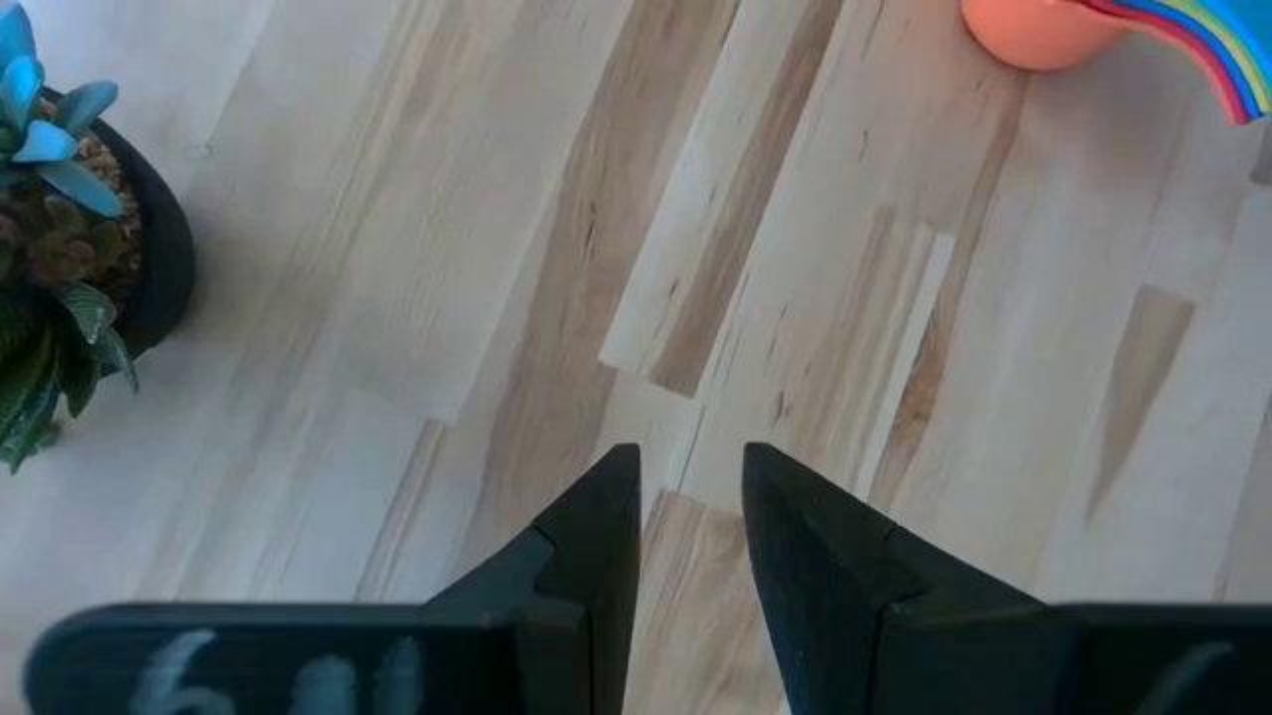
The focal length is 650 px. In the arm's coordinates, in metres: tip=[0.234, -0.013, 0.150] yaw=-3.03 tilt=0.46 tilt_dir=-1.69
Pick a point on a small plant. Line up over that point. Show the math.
Small plant: at (64, 346)
Where the gripper would land: (622, 445)
Gap right in the image ≈ -0.163 m
Gap up in the image ≈ 0.030 m
Image right, in the arm's axes = (cos(yaw), sin(yaw)) = (cos(-3.03), sin(-3.03)) = (-0.994, -0.111)
Image up, in the arm's axes = (-sin(yaw), cos(yaw)) = (0.111, -0.994)
Move = gap right * image right + gap up * image up = -0.163 * (-0.994, -0.111) + 0.030 * (0.111, -0.994) = (0.165, -0.012) m
Target = tip + move = (0.234, -0.013) + (0.165, -0.012) = (0.399, -0.025) m
Length of the move = sqrt(0.165^2 + (-0.012)^2) = 0.165 m
Already lined up (within 0.02 m)? 0.165 >= 0.02, so no
